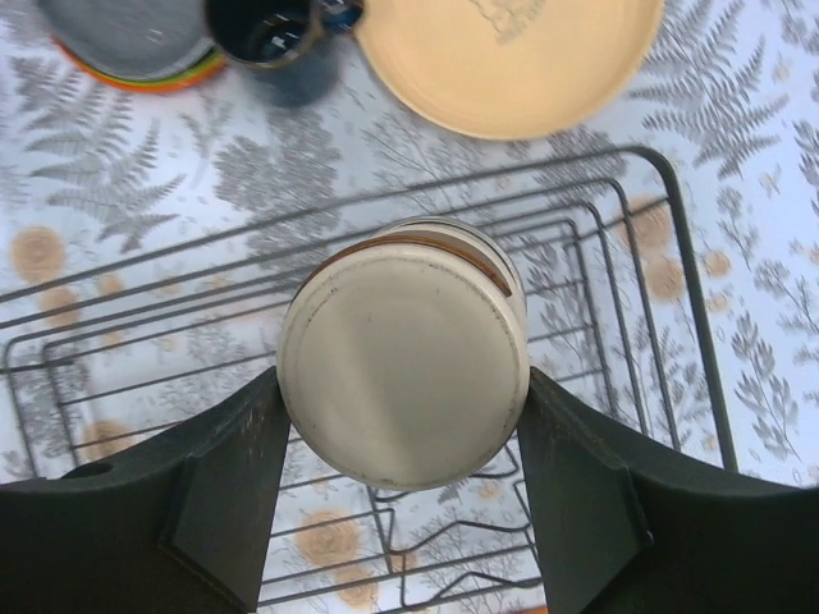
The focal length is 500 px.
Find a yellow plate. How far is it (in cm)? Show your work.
Position in the image: (493, 69)
Edges: (374, 69), (636, 69)
Size in the image = 636 - 374 = 262 px
Physical size: about 16.6 cm
Depth = focal length * physical size / size in the image = 500 * 16.6 / 262 = 31.7 cm
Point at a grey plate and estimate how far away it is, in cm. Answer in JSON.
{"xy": [129, 39], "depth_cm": 32.0}
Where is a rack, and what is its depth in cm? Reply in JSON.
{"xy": [106, 370], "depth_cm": 35.8}
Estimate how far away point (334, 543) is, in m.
0.361
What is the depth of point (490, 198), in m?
0.347
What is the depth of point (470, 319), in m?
0.119
